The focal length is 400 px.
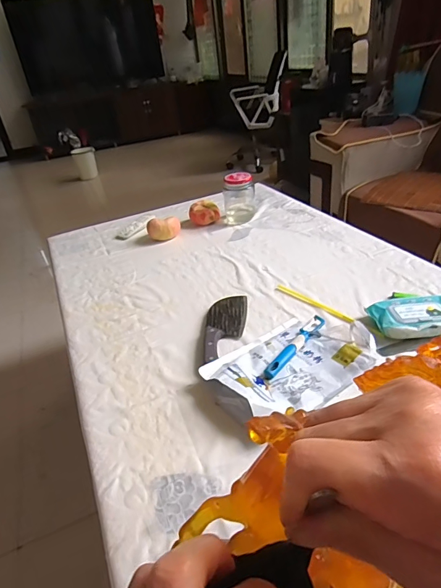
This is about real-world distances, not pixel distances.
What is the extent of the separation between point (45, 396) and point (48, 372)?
0.127 metres

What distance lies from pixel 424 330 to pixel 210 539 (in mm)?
625

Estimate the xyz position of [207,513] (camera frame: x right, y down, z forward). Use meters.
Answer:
(-0.007, 0.113, 0.207)

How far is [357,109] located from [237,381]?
1938 mm

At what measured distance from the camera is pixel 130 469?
1.805ft

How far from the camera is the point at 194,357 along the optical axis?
727 millimetres

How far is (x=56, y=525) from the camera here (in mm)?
1094

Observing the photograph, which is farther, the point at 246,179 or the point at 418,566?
the point at 246,179

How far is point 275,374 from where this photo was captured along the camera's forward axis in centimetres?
65.2

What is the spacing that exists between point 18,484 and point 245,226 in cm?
97.9

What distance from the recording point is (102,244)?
1209mm

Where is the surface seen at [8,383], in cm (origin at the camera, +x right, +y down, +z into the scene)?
(-75.9, 32.2, 144.0)

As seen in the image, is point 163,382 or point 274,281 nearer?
point 163,382

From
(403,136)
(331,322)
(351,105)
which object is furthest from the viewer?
(351,105)

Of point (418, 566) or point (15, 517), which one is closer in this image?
point (418, 566)

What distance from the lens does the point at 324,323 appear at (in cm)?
76.1

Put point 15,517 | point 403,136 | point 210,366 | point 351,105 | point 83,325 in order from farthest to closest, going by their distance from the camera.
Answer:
1. point 351,105
2. point 403,136
3. point 15,517
4. point 83,325
5. point 210,366

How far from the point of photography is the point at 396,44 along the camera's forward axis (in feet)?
7.592

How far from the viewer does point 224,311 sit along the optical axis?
0.825 m

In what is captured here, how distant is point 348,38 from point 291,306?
2.279 m

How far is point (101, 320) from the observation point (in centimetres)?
86.7

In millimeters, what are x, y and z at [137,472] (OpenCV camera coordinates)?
(-113, 242, 544)

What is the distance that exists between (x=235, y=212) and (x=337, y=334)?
25.49 inches
